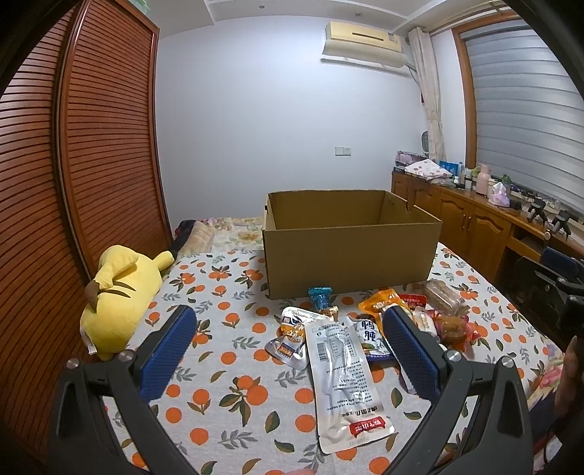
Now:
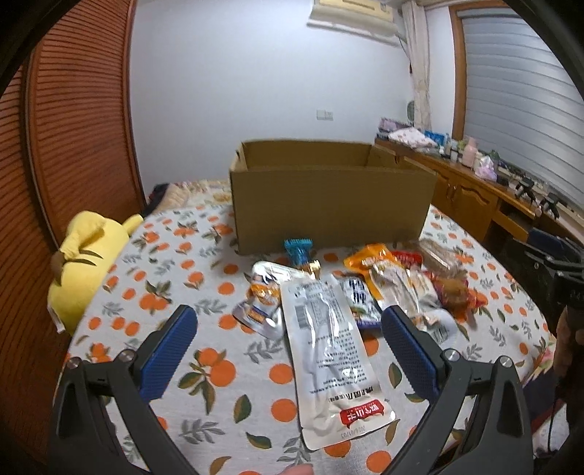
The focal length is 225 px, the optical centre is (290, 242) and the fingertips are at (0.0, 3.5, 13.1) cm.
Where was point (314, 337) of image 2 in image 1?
[331, 367]
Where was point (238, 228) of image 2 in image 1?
[269, 277]
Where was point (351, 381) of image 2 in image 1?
[359, 401]
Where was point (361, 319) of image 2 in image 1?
[370, 353]
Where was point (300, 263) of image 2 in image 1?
[321, 307]
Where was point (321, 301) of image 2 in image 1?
[338, 339]
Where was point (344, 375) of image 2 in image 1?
[354, 396]
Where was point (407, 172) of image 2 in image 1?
[415, 223]
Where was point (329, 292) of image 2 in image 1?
[344, 332]
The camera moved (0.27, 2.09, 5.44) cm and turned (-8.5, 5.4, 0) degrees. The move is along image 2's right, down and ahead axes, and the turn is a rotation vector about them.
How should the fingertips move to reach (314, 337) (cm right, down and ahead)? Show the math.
Same point in image 1: (331, 367)
Lens distortion: too large to triangulate
Depth: about 18.4 cm
Right of the camera: about 2.1 cm
Down from the camera: about 8.3 cm
Offset = (right, down, depth) - fingertips = (2.1, 8.3, 18.4) - (0.0, 3.5, 13.1) = (2.1, 4.8, 5.3) cm
Between the fingers? no
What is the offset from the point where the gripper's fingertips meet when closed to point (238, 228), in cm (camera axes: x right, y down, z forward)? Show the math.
Same point in image 1: (269, 277)
Lens distortion: small
Without the rotation = (269, 277) rotated by (8.5, -5.4, 0) degrees = (248, 244)
Shift in y = 244 - 228 = 16 px
Pixels from centre = 244 - 242 = 2 px
Depth = (focal length * move down - pixels from centre * move ahead) / shift = (225 * 2.09 - 2 * 5.44) / 16 = (470.25 - 10.88) / 16 = 459.37 / 16 = 28.7 cm
Right of the camera: about -6.8 cm
Down from the camera: about -1.9 cm
Offset = (right, down, depth) - fingertips = (-6.8, -1.9, 28.7) - (0.0, 3.5, 13.1) = (-6.8, -5.4, 15.6) cm
Between the fingers? no
